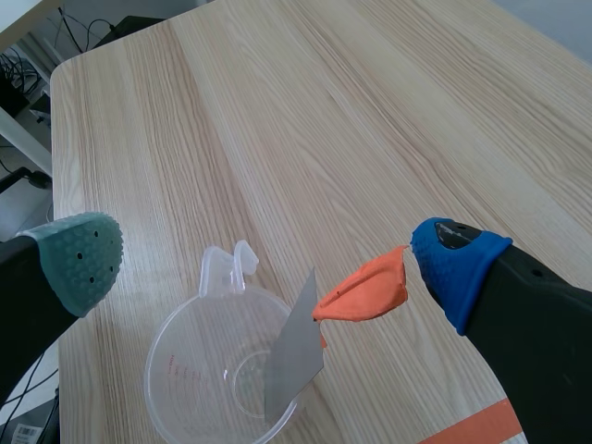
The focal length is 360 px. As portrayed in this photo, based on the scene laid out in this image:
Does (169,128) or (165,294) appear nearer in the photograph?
(165,294)

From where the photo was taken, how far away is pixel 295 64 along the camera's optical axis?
466mm

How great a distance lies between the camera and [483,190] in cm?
33.0

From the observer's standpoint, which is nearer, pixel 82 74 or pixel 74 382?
pixel 74 382

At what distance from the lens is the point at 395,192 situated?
345 millimetres

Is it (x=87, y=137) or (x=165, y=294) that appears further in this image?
(x=87, y=137)

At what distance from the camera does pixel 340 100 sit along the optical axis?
420mm

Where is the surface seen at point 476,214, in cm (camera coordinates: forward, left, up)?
(31.9, -15.5, 0.5)

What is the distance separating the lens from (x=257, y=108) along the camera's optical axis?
0.436 metres

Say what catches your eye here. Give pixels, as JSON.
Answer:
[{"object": "plate", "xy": [294, 359]}]

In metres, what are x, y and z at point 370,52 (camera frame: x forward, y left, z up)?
(0.454, -0.086, 0.212)

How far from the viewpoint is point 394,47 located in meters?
0.450

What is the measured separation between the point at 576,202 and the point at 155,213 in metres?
0.399

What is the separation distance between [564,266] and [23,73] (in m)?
2.297

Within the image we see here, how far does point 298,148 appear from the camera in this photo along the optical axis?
0.394 m

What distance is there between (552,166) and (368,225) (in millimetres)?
178

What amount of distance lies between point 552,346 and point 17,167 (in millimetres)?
1898

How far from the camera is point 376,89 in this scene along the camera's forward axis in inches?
16.50
